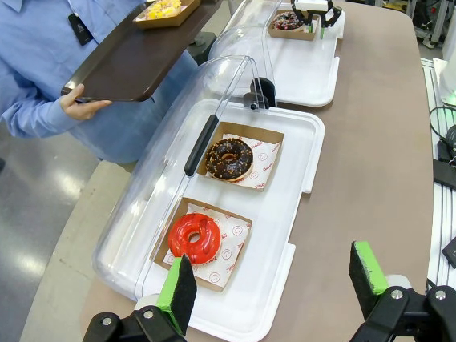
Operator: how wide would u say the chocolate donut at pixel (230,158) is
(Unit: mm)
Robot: Close to 91 millimeters.
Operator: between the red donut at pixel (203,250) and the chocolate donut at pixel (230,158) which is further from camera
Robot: The chocolate donut is the more distant one.
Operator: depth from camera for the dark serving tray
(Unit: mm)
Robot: Estimated at 515 millimeters.
